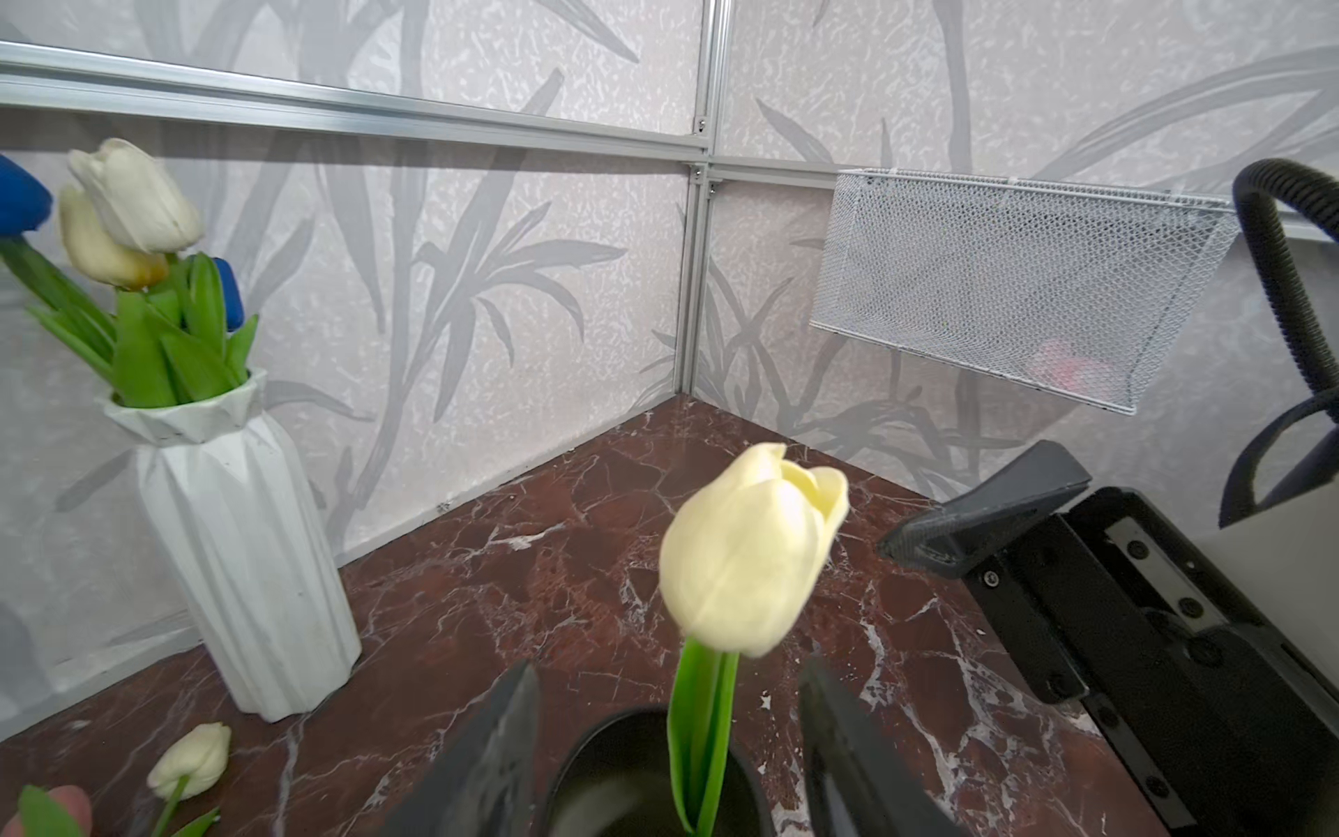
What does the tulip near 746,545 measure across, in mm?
31
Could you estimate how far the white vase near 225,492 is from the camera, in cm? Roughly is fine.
27
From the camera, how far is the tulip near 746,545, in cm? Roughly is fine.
9
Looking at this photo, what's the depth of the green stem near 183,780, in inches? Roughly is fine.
12
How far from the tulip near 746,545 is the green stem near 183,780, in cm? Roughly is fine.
43
